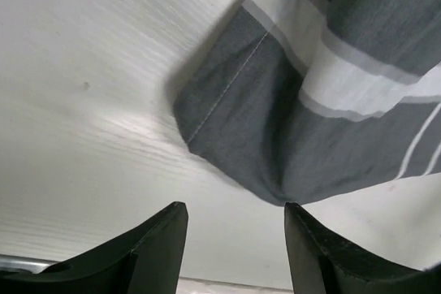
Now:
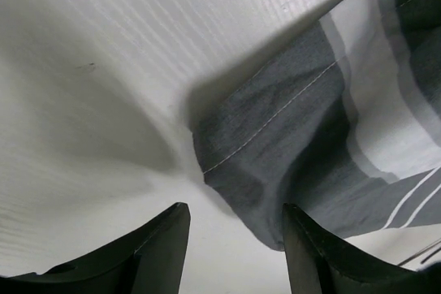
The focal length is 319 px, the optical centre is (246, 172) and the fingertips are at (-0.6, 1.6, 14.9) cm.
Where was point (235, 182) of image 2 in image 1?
[212, 146]
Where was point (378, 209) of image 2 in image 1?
[385, 156]
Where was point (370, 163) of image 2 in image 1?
[320, 105]
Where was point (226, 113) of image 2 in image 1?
[187, 93]
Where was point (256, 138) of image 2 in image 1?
[217, 107]
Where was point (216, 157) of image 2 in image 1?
[191, 129]
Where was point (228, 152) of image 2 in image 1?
[198, 123]
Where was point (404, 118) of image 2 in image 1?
[330, 59]
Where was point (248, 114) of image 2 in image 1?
[205, 90]
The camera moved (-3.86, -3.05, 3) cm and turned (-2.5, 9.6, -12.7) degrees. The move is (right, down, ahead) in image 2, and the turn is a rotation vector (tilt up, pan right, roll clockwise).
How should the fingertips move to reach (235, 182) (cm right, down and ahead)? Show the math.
Same point in image 1: (212, 146)
Lens distortion: small
Corrected for the turn = (212, 146) rotated by (2.5, -9.6, 12.7) degrees = (165, 118)
Disparity in x = 165 - 235 = -70 px
Pixels from centre = 165 - 246 = -81 px
Depth = (focal length · move right - pixels from centre · move ahead) / disparity = (319 · (-3.86) - (-81) · 3) / (-70) = (-1231.34 - (-243)) / (-70) = -988.34 / (-70) = 14.1 cm
Right of the camera = (x - centre x) · depth / focal length = (235 - 246) · 14.1 / 319 = -0.5 cm
Down from the camera = (y - centre y) · depth / focal length = (182 - 172) · 14.1 / 319 = 0.4 cm
From the fingertips = (right, down, depth) - fingertips = (-0.5, 0.4, 14.1) - (-0.6, 1.6, 14.9) = (0.1, -1.2, -0.8) cm
Is that point where the fingertips would close? maybe
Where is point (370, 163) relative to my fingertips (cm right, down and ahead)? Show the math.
Same point in image 1: (320, 105)
Lens distortion: small
Corrected for the turn = (320, 105) rotated by (2.5, -9.6, 12.7) degrees = (280, 104)
Disparity in x = 280 - 370 = -90 px
Pixels from centre = 280 - 246 = 34 px
Depth = (focal length · move right - pixels from centre · move ahead) / disparity = (319 · (-3.86) - 34 · 3) / (-90) = (-1231.34 - 102) / (-90) = -1333.34 / (-90) = 14.8 cm
Right of the camera = (x - centre x) · depth / focal length = (370 - 246) · 14.8 / 319 = 5.8 cm
Down from the camera = (y - centre y) · depth / focal length = (163 - 172) · 14.8 / 319 = -0.4 cm
From the fingertips = (right, down, depth) - fingertips = (5.8, -0.4, 14.8) - (-0.6, 1.6, 14.9) = (6.4, -2.0, -0.1) cm
Is that point where the fingertips would close? no
